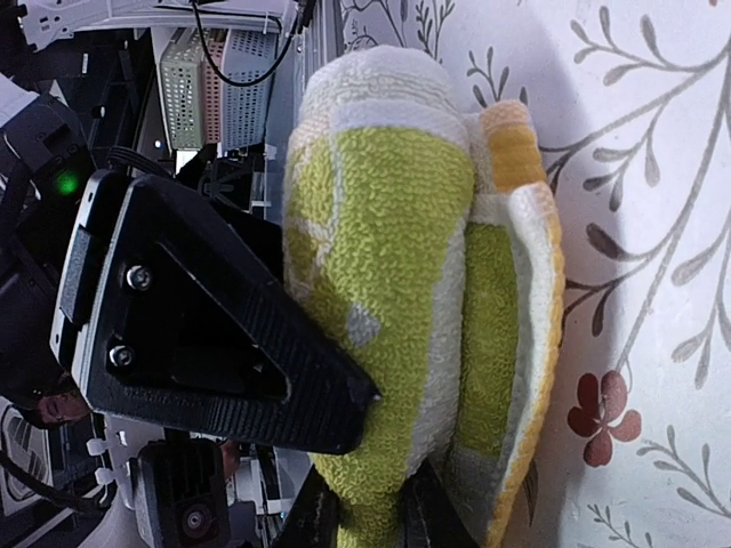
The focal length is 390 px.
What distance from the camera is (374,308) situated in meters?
0.070

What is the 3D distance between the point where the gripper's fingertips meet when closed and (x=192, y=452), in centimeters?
8.0

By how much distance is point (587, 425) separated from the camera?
64mm

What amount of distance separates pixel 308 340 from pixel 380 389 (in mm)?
16

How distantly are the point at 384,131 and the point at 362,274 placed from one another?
0.027 meters

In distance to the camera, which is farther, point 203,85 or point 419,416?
point 203,85

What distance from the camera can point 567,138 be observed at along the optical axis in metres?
0.070

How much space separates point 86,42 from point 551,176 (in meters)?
4.485

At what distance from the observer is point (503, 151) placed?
7.6cm

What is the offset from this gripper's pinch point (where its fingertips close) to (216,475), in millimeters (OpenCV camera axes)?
(-62, 30, 41)

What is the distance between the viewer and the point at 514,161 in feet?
0.244

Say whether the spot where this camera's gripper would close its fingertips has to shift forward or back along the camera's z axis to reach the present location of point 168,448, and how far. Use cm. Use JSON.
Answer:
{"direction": "forward", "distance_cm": 3.0}

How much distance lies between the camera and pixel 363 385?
6.9cm

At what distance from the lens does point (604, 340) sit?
6.2cm

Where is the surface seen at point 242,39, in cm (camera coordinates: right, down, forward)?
(-24.7, -46.0, 65.2)

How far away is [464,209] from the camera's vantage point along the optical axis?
0.075 m

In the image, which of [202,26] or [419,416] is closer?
[419,416]

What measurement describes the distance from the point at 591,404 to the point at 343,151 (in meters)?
0.068

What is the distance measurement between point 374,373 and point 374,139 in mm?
43

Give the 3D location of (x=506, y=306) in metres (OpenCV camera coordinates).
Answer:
(0.028, 0.007, 0.076)

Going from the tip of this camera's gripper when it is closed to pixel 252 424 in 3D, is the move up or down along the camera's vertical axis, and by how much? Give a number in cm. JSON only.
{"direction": "up", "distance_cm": 2.1}

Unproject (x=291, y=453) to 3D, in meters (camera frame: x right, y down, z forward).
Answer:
(-0.092, 0.223, 0.436)

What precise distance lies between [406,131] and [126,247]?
0.071 metres

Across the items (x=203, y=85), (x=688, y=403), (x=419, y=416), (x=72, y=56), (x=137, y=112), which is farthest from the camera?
(x=137, y=112)

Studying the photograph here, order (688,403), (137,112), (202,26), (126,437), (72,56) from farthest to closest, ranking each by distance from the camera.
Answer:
(137,112) → (72,56) → (202,26) → (126,437) → (688,403)

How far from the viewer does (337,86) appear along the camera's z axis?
7.6 cm

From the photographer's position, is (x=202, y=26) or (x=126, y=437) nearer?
(x=126, y=437)
